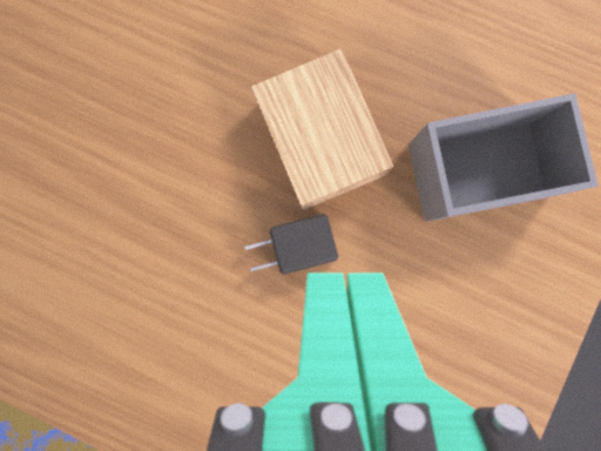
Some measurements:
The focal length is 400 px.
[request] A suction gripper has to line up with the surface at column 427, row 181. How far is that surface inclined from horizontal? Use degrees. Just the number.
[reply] 90
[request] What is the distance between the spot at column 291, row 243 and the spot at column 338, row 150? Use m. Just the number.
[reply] 0.056
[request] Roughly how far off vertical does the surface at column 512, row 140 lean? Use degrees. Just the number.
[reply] 90
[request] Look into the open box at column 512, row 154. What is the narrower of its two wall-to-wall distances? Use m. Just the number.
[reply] 0.041
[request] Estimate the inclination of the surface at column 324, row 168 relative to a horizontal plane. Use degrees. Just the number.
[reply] 0
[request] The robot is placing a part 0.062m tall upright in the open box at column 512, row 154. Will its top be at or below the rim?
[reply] No
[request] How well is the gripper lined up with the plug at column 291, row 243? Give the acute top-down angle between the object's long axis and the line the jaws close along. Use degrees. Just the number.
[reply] 15
